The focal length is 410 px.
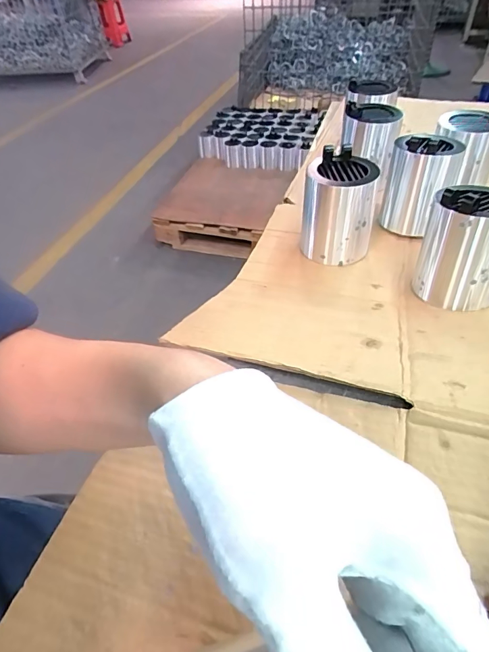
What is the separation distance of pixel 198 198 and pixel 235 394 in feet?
6.231

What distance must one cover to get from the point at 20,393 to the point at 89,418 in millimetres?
49

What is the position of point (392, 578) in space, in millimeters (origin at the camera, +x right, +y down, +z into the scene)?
(41, 70, 114)

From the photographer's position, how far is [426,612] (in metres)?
0.111

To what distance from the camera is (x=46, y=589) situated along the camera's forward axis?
9.48 inches

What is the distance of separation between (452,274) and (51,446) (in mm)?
414

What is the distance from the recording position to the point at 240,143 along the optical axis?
218.4 cm

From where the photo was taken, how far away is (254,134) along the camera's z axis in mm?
2264

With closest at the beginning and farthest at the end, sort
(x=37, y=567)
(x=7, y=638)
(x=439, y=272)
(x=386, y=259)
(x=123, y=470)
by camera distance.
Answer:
(x=7, y=638), (x=37, y=567), (x=123, y=470), (x=439, y=272), (x=386, y=259)

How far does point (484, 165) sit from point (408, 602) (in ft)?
2.163

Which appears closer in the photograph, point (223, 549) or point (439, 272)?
point (223, 549)

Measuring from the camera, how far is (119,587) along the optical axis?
23.9 centimetres

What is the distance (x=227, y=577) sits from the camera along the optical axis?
103mm

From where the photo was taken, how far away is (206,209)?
188.7 cm

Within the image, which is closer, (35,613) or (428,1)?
(35,613)

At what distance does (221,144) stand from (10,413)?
2245mm

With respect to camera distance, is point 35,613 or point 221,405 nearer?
point 221,405

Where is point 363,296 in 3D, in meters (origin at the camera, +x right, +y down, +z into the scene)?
(0.140, -0.035, 0.489)

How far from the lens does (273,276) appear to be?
534 mm

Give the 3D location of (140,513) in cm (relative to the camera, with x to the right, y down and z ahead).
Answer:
(-6.7, 12.1, 26.7)

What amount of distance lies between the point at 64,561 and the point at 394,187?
55.9 cm

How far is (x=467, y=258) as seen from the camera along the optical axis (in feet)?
1.398

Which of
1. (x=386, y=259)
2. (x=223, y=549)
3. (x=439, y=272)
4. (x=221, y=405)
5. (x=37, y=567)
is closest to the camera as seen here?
(x=223, y=549)
